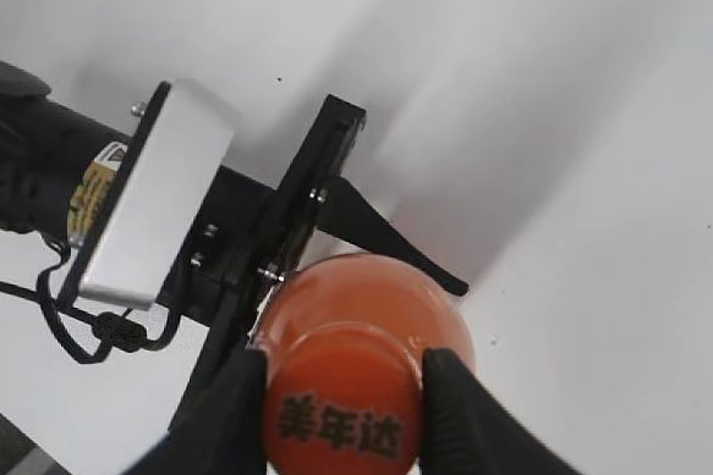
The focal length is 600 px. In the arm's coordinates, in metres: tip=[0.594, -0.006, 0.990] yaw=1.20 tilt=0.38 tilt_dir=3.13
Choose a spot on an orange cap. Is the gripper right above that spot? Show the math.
Orange cap: pixel (340, 414)
Where the gripper would land: (346, 396)
Offset right in the image: about 0.001 m
Offset up in the image: about 0.001 m
Image right, in the arm's axes = (cos(yaw), sin(yaw)) = (cos(1.20), sin(1.20)) = (0.362, 0.932)
Image up, in the arm's axes = (-sin(yaw), cos(yaw)) = (-0.932, 0.362)
Move = offset right * image right + offset up * image up = 0.001 * (0.362, 0.932) + 0.001 * (-0.932, 0.362) = (-0.001, 0.001) m
Target = tip + move = (0.594, -0.006) + (-0.001, 0.001) = (0.593, -0.005) m
Length of the move = sqrt((-0.001)^2 + 0.001^2) = 0.001 m
Lined up (within 0.02 m)? 0.001 < 0.02, so yes
